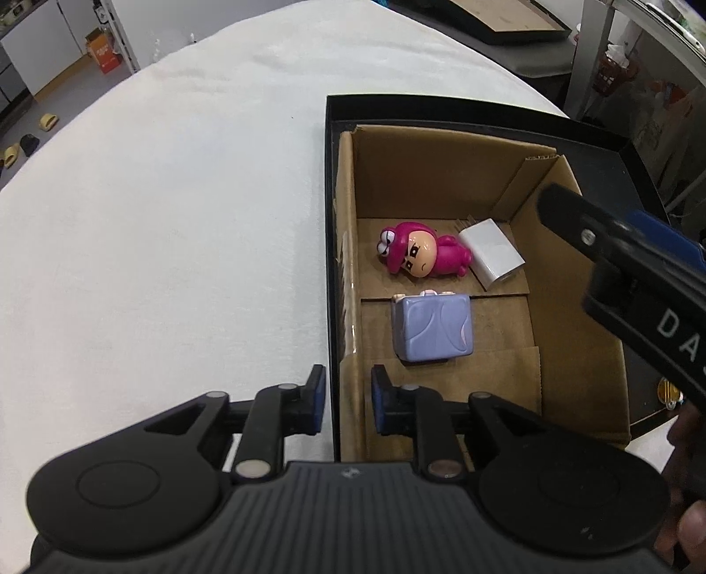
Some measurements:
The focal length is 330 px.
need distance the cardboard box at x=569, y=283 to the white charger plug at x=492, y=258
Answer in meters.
0.060 meters
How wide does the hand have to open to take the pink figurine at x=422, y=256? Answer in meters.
0.034 meters
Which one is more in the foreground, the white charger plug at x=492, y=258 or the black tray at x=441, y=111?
the white charger plug
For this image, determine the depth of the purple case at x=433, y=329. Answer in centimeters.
18.4 centimeters
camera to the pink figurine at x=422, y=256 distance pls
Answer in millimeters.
208 millimeters
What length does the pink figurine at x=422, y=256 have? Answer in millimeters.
66 millimeters
